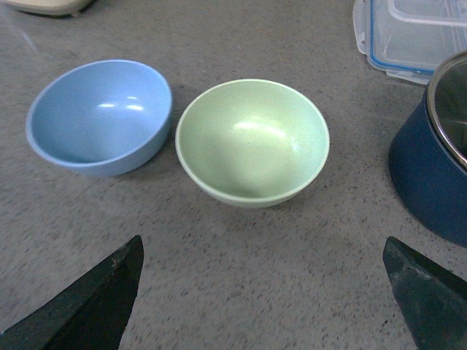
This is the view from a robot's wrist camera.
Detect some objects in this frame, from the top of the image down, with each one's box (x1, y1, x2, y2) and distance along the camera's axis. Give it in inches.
dark blue metal cup: [389, 52, 467, 247]; 9.1 in
blue bowl: [26, 60, 172, 176]; 12.7 in
green bowl: [176, 79, 330, 208]; 12.2 in

